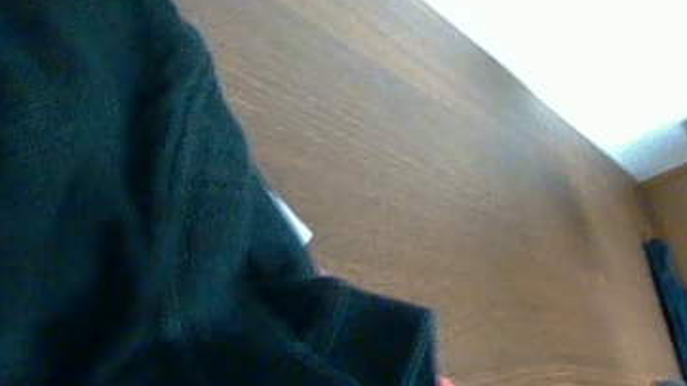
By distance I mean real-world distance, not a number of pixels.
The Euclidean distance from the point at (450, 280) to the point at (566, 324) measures 19.8 cm.
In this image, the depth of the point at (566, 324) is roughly 55.0 cm.
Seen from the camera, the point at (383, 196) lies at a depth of 39.2 cm.
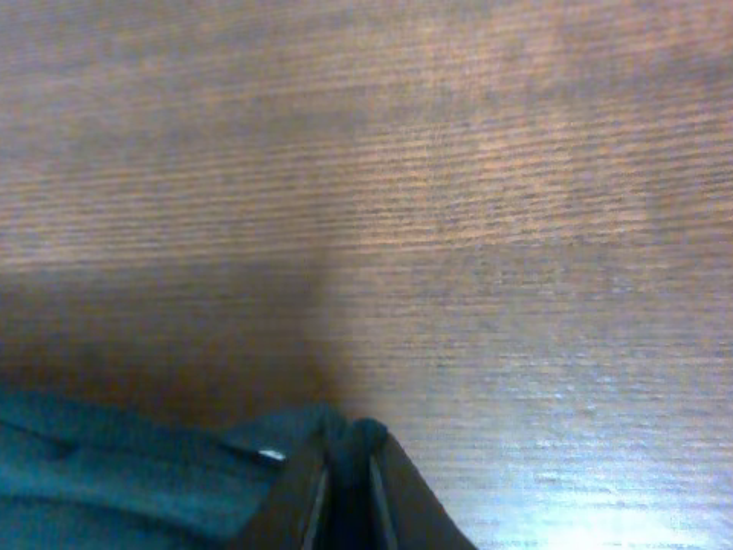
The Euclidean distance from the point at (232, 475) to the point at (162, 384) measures 3.7 cm.
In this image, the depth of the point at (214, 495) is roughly 14.9 cm.
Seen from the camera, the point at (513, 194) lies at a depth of 14.8 cm.
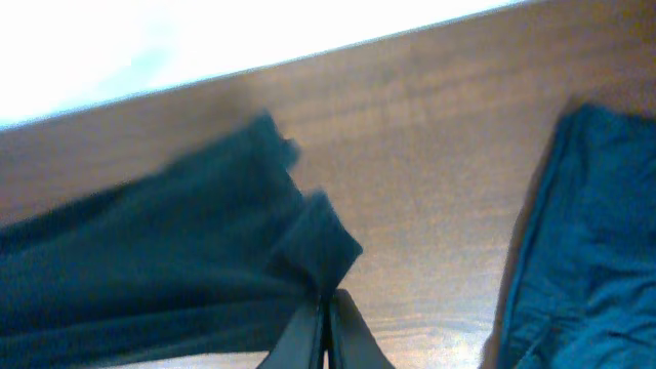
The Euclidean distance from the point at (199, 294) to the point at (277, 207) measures 15.7 cm.
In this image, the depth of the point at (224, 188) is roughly 49.2 cm.
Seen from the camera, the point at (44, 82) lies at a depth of 49.9 cm.
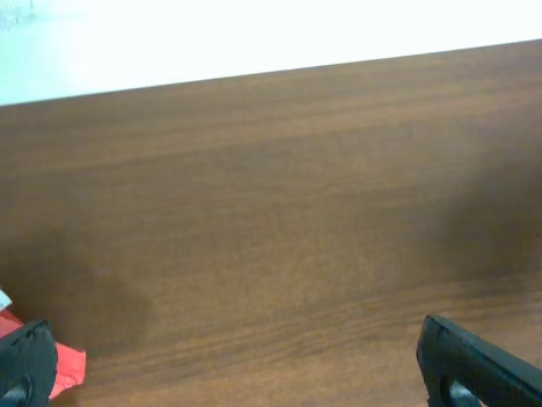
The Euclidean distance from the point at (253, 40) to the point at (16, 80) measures 34.2 cm.
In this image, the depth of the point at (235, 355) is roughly 33.8 cm.
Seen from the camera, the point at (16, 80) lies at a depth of 50.2 cm.
